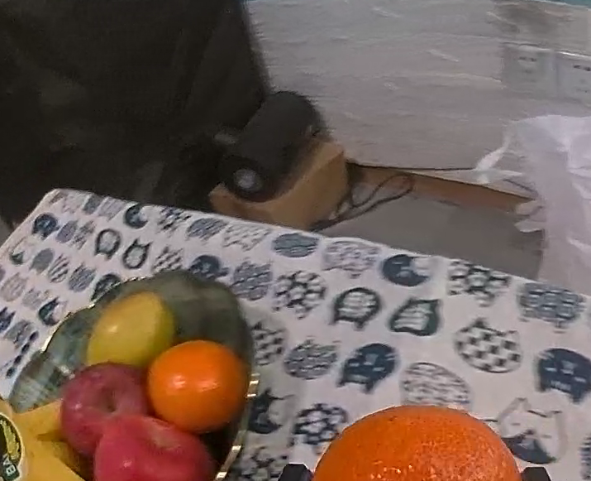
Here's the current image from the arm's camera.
**Does the spot at pixel (173,250) lie beyond 100 cm of the camera?**
No

**Report the depth value at the spot at pixel (395,180). Tell me briefly.**
Estimated at 105.0 cm.

**Which has the lower depth value, the spot at pixel (69,135) or the spot at pixel (45,457)? Tell me briefly.**
The spot at pixel (45,457), by the look of it.

**the depth at the spot at pixel (559,320)? Tell me briefly.**
Close to 28.9 cm.

**Work out how far the spot at pixel (234,472) is from the camera's viewpoint. Tell me briefly.**
Close to 30.0 cm.

**What's the camera's distance to the spot at pixel (440,391)? Tell me briefly.**
Somewhere near 28.0 cm.

**How far off is the spot at pixel (173,250) from the spot at pixel (440,391)? Tell me briefly.**
approx 29.6 cm

**What is the direct line distance between the spot at pixel (234,472) and the spot at pixel (45,457)? Tell me briefly.**
Just about 16.5 cm.

